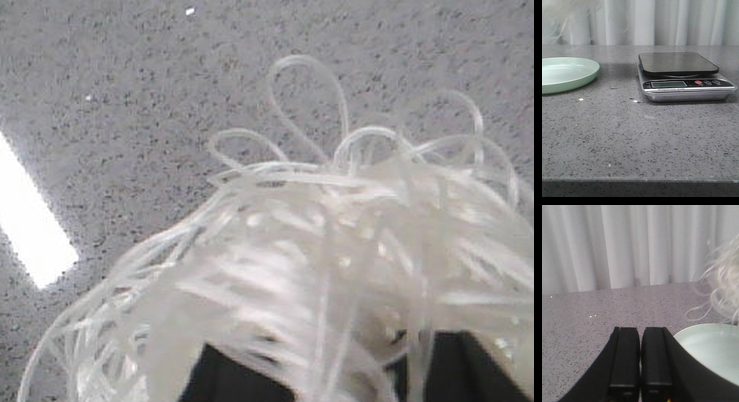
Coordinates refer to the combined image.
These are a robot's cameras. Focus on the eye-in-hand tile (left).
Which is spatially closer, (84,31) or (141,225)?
(141,225)

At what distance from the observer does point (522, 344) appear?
0.13 metres

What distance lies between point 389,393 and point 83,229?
347 mm

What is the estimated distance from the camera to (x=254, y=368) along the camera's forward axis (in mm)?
100

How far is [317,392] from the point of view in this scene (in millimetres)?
97

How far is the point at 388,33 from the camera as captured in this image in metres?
0.43

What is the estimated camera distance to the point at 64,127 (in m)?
0.47

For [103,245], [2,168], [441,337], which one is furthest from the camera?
[2,168]

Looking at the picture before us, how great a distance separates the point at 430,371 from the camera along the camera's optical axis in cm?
9.8

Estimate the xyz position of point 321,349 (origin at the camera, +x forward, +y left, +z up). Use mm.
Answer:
(104, -8, -21)

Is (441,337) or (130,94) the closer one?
(441,337)

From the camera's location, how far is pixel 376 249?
12.5 centimetres

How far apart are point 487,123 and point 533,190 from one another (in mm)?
48

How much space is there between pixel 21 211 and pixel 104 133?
6.6cm

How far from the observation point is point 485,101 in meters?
0.39

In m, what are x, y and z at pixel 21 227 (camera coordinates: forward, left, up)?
(0.436, 0.141, -0.015)

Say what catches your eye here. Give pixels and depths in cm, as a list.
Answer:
- vermicelli (371, 285): 11.7 cm

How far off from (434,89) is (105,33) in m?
0.23
